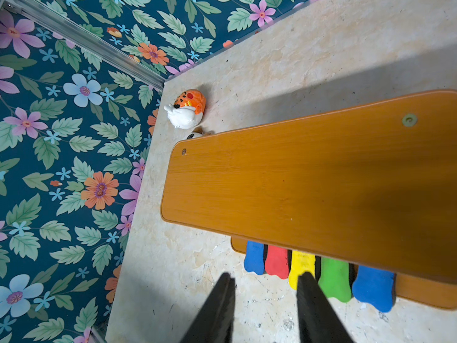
Tell me the along-axis distance from the gripper's tips to the plush toy at (185, 111). [mm] A rough figure will do. Use a full sentence.

The along-axis distance from the fingertips to the plush toy at (185, 111) works out to 414 millimeters.

From the wrist camera, does the plush toy at (185, 111) show up left or right of the gripper? Use a full sentence.

To center on the plush toy at (185, 111), the arm must translate left.

